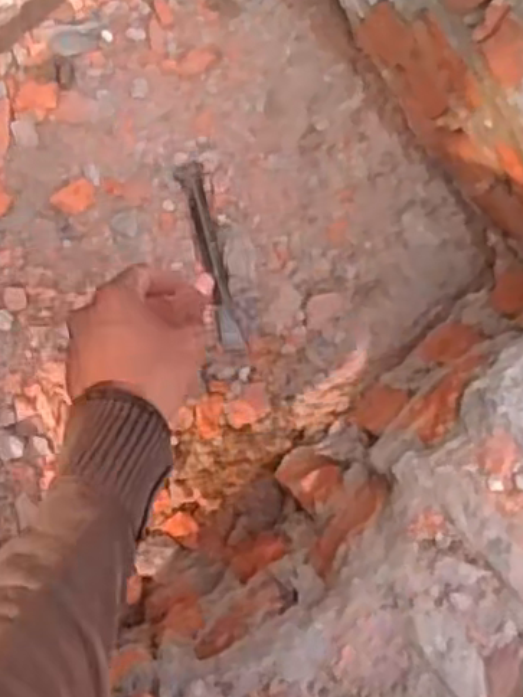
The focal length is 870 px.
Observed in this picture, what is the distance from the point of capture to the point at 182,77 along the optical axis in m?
0.744

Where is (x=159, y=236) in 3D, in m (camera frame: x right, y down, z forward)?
(-0.091, -0.098, 0.755)

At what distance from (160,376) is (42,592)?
0.146m

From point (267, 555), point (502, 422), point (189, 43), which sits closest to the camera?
point (502, 422)

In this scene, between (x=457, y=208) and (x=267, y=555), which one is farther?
(x=457, y=208)

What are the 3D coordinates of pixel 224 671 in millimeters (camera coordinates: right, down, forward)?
(-26, 209, 574)

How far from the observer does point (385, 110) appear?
2.526 ft

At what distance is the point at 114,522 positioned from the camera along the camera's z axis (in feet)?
1.461

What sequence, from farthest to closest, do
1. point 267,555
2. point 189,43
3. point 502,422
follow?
point 189,43 → point 267,555 → point 502,422

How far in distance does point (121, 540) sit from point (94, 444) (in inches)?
2.06

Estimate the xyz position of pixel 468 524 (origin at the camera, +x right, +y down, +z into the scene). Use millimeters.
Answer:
(129, 112, 587)

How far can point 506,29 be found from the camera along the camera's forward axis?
21.29 inches

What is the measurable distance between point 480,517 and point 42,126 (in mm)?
460

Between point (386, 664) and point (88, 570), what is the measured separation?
0.252 meters

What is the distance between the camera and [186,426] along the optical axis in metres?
0.755

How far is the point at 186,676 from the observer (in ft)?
1.873

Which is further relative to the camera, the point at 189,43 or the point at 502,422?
the point at 189,43

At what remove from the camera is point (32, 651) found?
38.3 cm

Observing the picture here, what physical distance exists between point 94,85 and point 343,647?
1.581 feet

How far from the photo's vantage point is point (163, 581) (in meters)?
0.720

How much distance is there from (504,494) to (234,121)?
1.253 ft

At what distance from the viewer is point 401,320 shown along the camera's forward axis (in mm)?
793

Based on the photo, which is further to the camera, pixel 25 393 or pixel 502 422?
pixel 25 393
